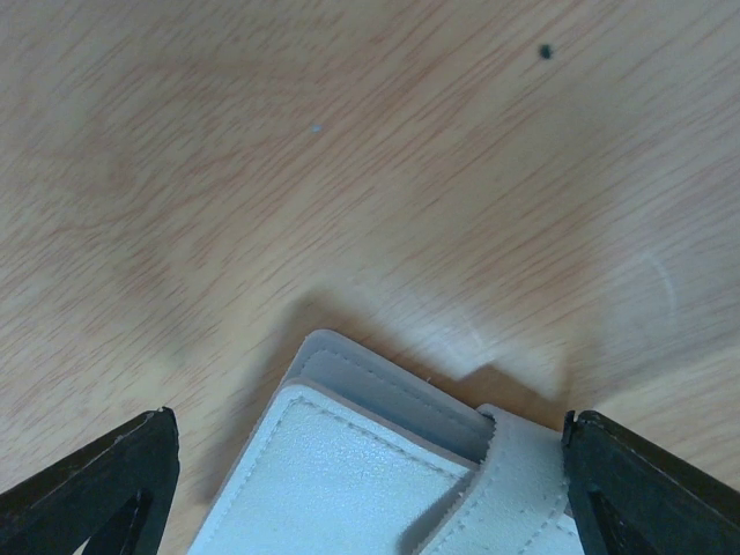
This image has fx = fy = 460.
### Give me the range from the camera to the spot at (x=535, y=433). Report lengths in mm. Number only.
95

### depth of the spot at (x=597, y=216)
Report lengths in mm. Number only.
82

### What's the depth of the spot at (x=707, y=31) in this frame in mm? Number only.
68

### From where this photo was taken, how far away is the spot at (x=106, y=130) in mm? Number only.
87

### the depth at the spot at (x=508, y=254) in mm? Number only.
87

